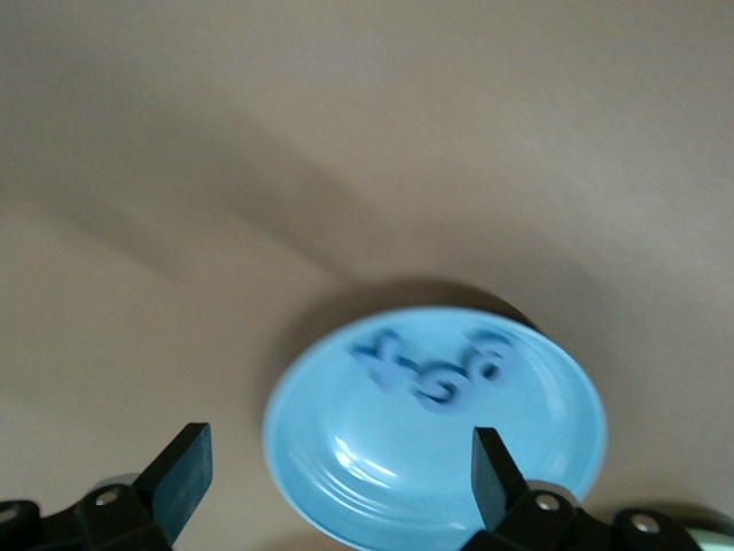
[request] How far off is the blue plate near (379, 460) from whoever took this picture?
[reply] approx. 11.6 inches
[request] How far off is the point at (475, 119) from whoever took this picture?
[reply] approx. 8.2 inches
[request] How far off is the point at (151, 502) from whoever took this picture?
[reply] approx. 4.4 inches
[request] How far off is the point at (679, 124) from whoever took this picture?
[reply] approx. 8.1 inches
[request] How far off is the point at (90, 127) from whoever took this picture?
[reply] approx. 8.5 inches
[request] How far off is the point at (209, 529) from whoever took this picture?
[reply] approx. 13.3 inches
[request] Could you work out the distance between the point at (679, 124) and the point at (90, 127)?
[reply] approx. 11.1 inches
